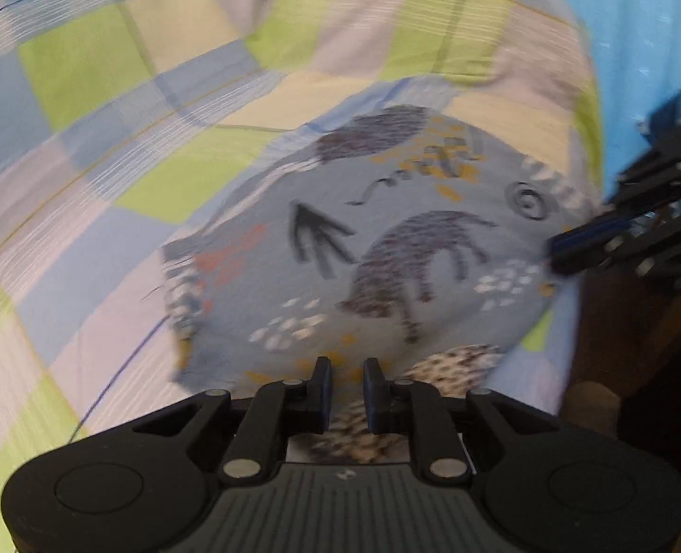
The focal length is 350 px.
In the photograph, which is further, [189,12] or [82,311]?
[189,12]

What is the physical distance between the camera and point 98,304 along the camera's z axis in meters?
0.234

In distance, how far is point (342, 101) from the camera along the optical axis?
40.1cm

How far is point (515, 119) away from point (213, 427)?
0.411 meters

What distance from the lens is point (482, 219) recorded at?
0.210 meters

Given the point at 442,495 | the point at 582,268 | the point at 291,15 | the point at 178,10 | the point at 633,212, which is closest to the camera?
the point at 442,495

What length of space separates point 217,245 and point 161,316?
0.061 m

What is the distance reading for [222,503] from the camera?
4.9cm

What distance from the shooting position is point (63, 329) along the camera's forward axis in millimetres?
222

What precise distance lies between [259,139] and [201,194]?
10.0cm

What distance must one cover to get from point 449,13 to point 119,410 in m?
0.557

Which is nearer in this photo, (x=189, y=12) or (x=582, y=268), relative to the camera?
(x=582, y=268)

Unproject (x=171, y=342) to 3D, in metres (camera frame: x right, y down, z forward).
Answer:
(-0.104, 0.040, 0.199)

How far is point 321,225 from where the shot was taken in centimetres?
21.3

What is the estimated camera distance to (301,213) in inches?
8.68

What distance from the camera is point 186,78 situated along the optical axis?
434mm

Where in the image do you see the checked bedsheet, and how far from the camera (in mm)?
(116, 180), 366 mm

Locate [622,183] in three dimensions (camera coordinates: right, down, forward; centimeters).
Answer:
(18.2, -6.1, 17.0)
